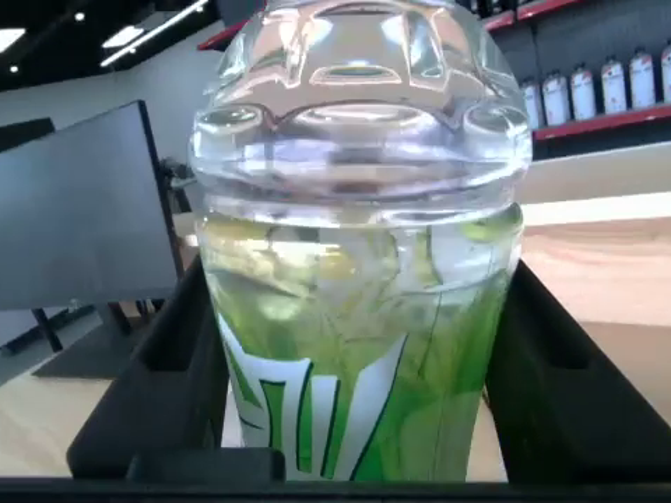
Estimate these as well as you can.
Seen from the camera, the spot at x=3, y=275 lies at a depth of 88.0 centimetres.
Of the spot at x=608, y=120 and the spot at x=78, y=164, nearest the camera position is the spot at x=78, y=164.
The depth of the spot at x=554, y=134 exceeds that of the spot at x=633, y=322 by 128.2 centimetres.
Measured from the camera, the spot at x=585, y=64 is 175.7 centimetres away.
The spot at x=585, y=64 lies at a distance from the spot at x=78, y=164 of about 181.3 centimetres.
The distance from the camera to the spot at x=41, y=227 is 78.0 centimetres.
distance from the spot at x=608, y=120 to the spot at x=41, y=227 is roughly 177.9 centimetres
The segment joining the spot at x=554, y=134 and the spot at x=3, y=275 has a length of 180.0 centimetres.
